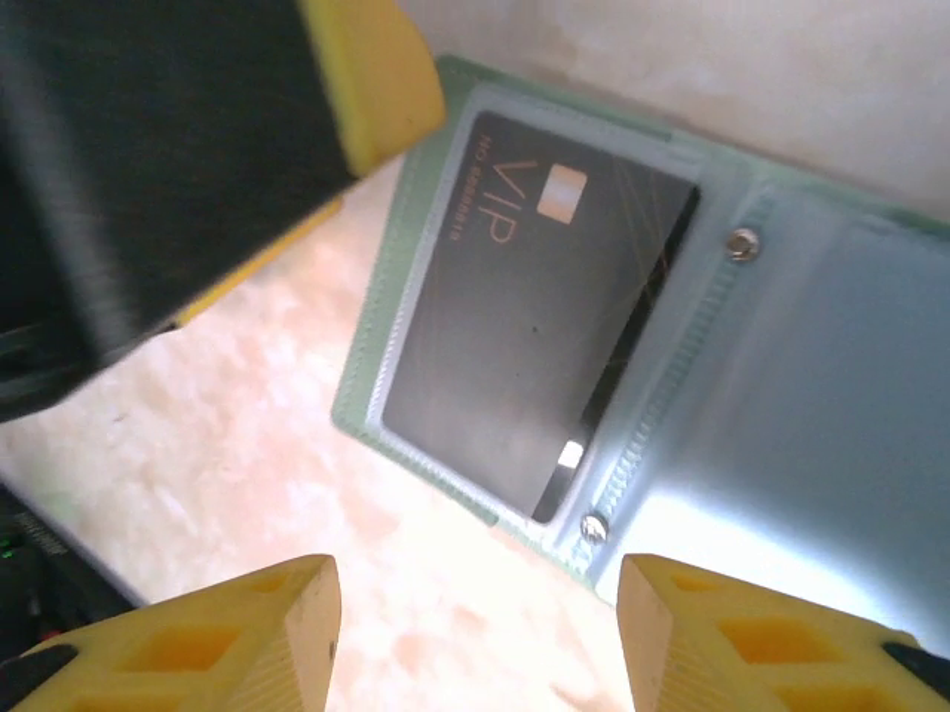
Along the tool axis, the credit card at (535, 327) sits beyond the tool tip by 2.5 inches.
In the gripper's frame, the credit card at (535, 327)'s up/down displacement from the approach line is 0.7 inches up.
Counting only the direction the gripper points, the card holder at (831, 371) is ahead of the jaw tips by 1.2 inches.
